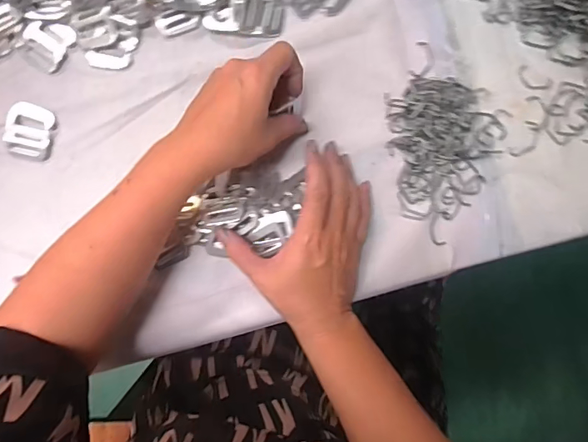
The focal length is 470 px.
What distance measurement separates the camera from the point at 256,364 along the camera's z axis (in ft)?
1.531

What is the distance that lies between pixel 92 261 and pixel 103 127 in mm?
159

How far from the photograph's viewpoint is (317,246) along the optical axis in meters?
0.369

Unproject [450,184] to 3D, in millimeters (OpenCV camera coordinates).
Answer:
(142, -32, 435)

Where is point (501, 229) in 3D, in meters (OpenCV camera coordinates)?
(0.188, 0.009, 0.434)

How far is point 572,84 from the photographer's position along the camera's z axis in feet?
1.473

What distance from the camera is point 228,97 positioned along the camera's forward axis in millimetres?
346

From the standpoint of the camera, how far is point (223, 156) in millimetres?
346

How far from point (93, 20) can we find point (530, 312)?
1.203 m

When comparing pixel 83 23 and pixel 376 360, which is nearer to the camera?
pixel 376 360

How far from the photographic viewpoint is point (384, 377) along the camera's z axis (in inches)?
14.53

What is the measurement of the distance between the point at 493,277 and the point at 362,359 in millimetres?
923

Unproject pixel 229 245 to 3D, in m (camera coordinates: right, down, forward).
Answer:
(-0.052, 0.021, 0.379)

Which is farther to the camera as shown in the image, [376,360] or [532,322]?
[532,322]

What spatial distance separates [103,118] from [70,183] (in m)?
0.067

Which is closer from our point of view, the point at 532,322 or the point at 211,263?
the point at 211,263

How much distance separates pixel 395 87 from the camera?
0.440m

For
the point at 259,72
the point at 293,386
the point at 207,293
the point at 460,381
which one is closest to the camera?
the point at 259,72

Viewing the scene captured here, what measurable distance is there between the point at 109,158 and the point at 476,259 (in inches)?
13.65

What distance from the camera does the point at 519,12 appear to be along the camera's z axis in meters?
0.449

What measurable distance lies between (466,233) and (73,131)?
368mm

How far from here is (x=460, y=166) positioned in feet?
1.424

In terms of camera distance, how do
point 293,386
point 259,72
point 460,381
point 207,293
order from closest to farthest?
point 259,72 < point 207,293 < point 293,386 < point 460,381
